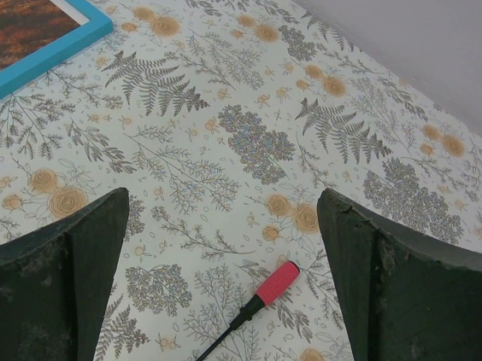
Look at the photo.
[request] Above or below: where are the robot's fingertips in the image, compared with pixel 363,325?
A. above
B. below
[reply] A.
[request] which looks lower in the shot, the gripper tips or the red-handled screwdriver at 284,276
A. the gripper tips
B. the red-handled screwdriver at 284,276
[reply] B.
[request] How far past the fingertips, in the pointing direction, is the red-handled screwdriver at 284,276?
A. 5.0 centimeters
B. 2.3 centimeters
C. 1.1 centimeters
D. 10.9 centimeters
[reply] A.
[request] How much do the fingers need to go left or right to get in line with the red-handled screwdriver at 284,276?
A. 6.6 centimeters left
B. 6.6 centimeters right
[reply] B.
